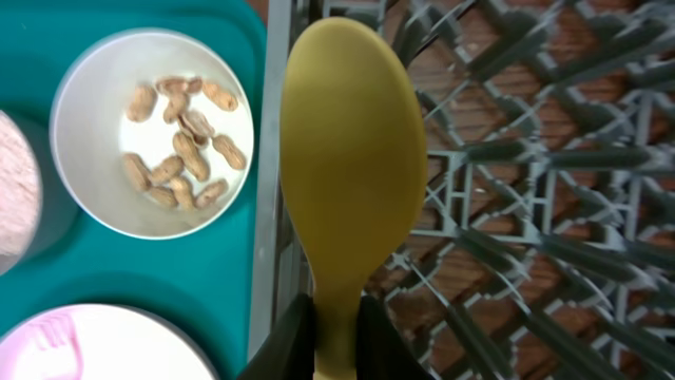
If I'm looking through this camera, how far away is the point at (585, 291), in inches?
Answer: That's 8.7 in.
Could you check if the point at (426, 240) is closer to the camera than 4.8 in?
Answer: no
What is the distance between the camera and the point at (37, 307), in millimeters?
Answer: Depth: 254 mm.
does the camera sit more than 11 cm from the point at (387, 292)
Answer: yes
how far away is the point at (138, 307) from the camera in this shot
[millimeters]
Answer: It's about 249 mm away.
